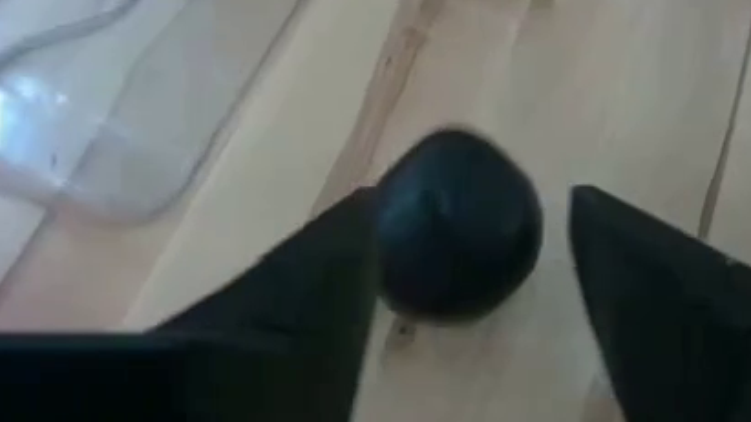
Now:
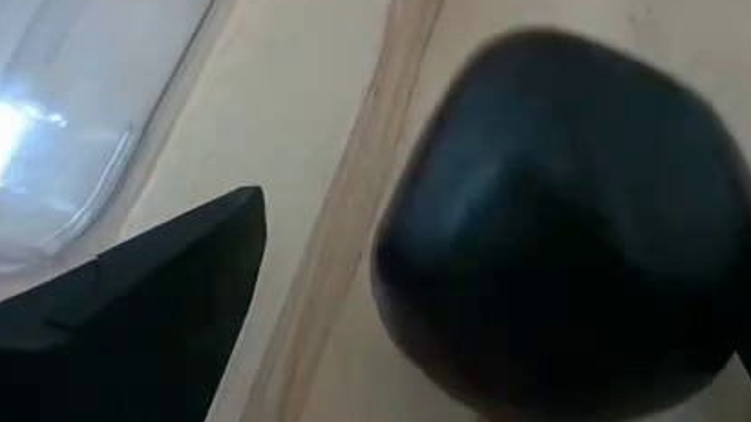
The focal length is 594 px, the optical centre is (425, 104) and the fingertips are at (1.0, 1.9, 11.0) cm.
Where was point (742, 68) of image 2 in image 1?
[574, 141]
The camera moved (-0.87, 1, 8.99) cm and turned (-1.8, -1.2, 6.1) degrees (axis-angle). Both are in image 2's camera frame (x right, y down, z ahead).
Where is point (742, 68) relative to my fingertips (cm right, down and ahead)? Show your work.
Match in image 1: (574, 141)
Lens distortion: small
Corrected for the turn = (574, 141) rotated by (1.8, 1.2, -6.1) degrees = (589, 106)
Disparity in x = 589 − 742 = -153 px
Pixels from centre = 589 − 425 = 164 px
Depth = (focal length × move right − pixels from centre × move ahead) / disparity = (594 × (-0.87) − 164 × 8.99) / (-153) = (-516.78 − 1474.36) / (-153) = -1991.14 / (-153) = 13.0 cm
Right of the camera = (x − centre x) × depth / focal length = (742 − 425) × 13.0 / 594 = 6.9 cm
Down from the camera = (y − centre y) × depth / focal length = (68 − 104) × 13.0 / 594 = -0.8 cm
From the fingertips = (right, down, depth) − fingertips = (6.9, -0.8, 13.0) − (1.0, 1.9, 11.0) = (5.9, -2.7, 2.0) cm
Would the fingertips close on that exact spot? no
